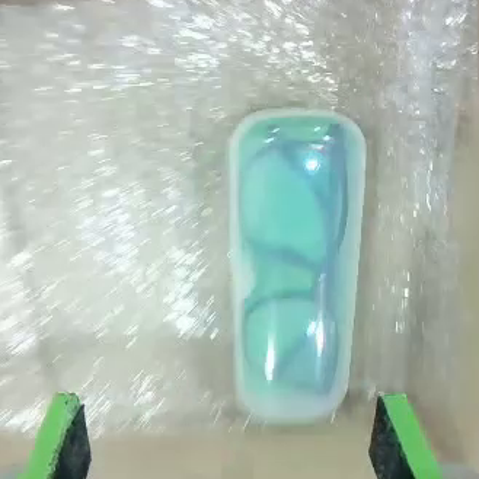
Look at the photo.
Edge to edge, the mint-green case at <294, 264> spans 6 cm.
